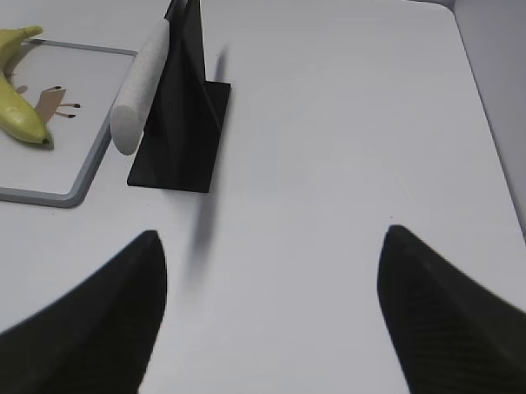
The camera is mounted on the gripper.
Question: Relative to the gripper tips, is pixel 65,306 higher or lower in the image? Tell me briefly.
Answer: In the image, pixel 65,306 appears lower than the gripper tips.

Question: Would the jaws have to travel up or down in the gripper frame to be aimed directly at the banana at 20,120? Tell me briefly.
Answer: Go down.

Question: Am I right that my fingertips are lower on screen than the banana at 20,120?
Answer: Yes.

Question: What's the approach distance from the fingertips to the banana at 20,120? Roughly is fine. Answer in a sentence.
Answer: In the gripper's forward direction, the gap from the tips to the banana at 20,120 measures 30 centimeters.

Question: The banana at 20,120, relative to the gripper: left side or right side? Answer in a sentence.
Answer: From the hand's current position, the banana at 20,120 is to the left.

